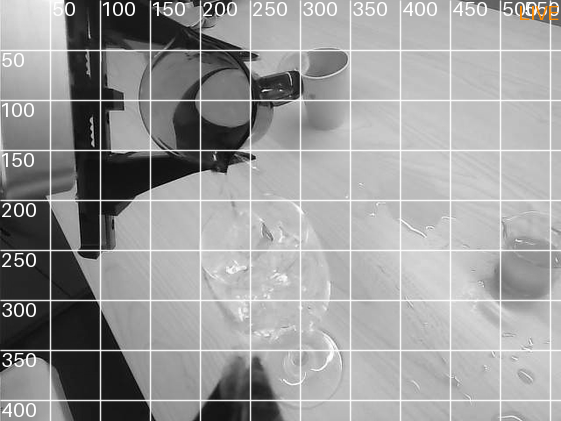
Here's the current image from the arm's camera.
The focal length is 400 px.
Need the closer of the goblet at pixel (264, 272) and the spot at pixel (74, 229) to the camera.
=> The goblet at pixel (264, 272)
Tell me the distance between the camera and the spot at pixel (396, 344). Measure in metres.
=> 0.366 metres
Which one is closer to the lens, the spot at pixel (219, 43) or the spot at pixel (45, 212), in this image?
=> The spot at pixel (219, 43)
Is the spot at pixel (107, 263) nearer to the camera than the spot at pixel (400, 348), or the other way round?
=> The spot at pixel (400, 348)
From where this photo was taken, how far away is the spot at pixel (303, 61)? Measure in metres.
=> 0.529 metres
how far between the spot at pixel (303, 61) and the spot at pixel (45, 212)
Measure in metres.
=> 0.915 metres
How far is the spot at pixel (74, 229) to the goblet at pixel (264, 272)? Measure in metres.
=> 0.403 metres
